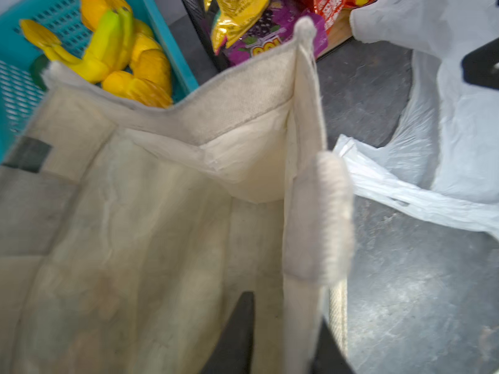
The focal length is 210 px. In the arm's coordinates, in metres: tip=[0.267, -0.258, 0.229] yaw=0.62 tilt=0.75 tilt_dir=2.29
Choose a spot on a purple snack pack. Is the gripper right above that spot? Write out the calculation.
Purple snack pack: at (271, 31)
Spot straight below the gripper: (283, 267)
Offset right in the image: about -0.009 m
Offset up in the image: about 0.304 m
Image right, in the arm's axes = (cos(yaw), sin(yaw)) = (cos(0.62), sin(0.62)) = (0.814, 0.581)
Image up, in the arm's axes = (-sin(yaw), cos(yaw)) = (-0.581, 0.814)
Move = offset right * image right + offset up * image up = -0.009 * (0.814, 0.581) + 0.304 * (-0.581, 0.814) = (-0.184, 0.242) m
New position = tip + move = (0.267, -0.258) + (-0.184, 0.242) = (0.083, -0.016) m
Distance to move = sqrt((-0.184)^2 + 0.242^2) = 0.304 m
Lined up (within 0.02 m)? 0.304 >= 0.02, so no
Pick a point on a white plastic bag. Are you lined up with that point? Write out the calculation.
White plastic bag: at (477, 146)
Spot straight below the gripper: (283, 267)
Offset right in the image: about 0.274 m
Offset up in the image: about 0.152 m
Image right, in the arm's axes = (cos(yaw), sin(yaw)) = (cos(0.62), sin(0.62)) = (0.814, 0.581)
Image up, in the arm's axes = (-sin(yaw), cos(yaw)) = (-0.581, 0.814)
Move = offset right * image right + offset up * image up = 0.274 * (0.814, 0.581) + 0.152 * (-0.581, 0.814) = (0.135, 0.283) m
New position = tip + move = (0.267, -0.258) + (0.135, 0.283) = (0.402, 0.025) m
Distance to move = sqrt(0.135^2 + 0.283^2) = 0.314 m
Lined up (within 0.02 m)? 0.314 >= 0.02, so no
